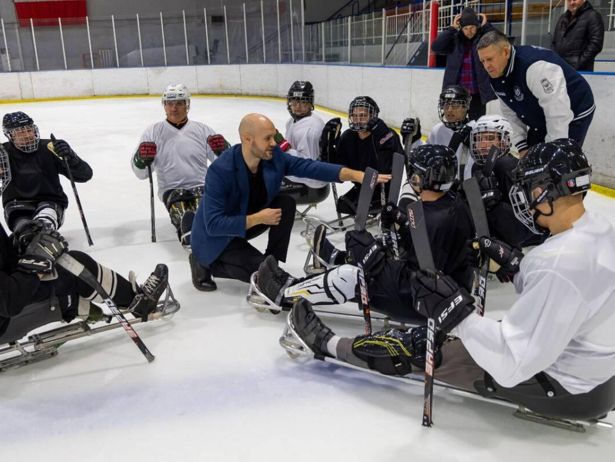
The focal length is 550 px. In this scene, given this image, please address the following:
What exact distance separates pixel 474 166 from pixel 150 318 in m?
2.00

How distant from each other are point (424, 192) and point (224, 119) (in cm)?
877

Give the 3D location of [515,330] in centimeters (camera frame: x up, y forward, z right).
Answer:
(-28, 158, 59)

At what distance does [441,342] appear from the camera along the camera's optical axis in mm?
2124

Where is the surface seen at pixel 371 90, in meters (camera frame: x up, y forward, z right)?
(2.43, 9.62, 1.10)

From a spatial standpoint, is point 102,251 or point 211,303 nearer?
point 211,303

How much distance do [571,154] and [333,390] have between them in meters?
1.31

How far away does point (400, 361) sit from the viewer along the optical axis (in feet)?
7.14

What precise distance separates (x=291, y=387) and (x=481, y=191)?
1459mm

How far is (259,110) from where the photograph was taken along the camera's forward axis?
11984 mm

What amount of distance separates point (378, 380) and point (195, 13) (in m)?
16.0

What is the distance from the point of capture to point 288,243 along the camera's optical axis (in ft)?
11.0

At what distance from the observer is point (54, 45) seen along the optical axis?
51.5 feet

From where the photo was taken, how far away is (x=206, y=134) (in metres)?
4.53

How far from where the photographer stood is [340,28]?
11.4 m

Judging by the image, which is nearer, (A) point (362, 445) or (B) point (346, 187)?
(A) point (362, 445)

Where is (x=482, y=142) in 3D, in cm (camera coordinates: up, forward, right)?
(48, 305, 96)

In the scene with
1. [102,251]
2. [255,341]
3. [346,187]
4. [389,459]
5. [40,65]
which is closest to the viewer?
[389,459]

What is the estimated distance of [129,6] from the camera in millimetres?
19738

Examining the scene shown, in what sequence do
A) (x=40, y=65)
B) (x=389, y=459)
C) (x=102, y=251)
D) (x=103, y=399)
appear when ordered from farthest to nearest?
(x=40, y=65) → (x=102, y=251) → (x=103, y=399) → (x=389, y=459)

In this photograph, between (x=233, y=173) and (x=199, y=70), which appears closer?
(x=233, y=173)

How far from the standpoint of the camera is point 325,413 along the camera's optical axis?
2.16 metres

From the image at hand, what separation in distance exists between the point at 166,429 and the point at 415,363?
99cm
